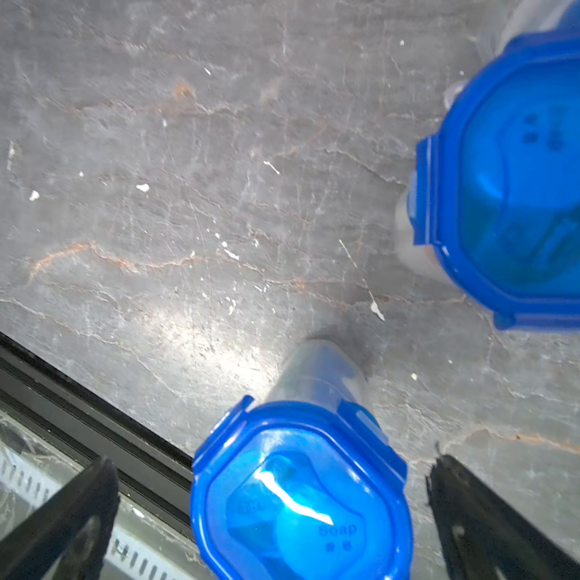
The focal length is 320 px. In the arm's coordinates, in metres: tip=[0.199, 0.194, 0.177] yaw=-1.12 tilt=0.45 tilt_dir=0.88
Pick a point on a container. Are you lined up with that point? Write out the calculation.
Container: pixel (298, 502)
Going straight down, the gripper lands at: (289, 434)
Offset right in the image ≈ 0.004 m
Offset up in the image ≈ -0.024 m
Image right, in the arm's axes = (cos(yaw), sin(yaw)) = (cos(-1.12), sin(-1.12)) = (0.436, -0.900)
Image up, in the arm's axes = (-sin(yaw), cos(yaw)) = (0.900, 0.436)
Move = offset right × image right + offset up × image up = 0.004 × (0.436, -0.900) + (-0.024) × (0.900, 0.436) = (-0.020, -0.014) m
Goal = tip + move = (0.199, 0.194) + (-0.020, -0.014) = (0.179, 0.180) m
Length of the move = √((-0.020)² + (-0.014)²) = 0.024 m
Lined up (within 0.02 m)? 0.024 ≥ 0.02, so no
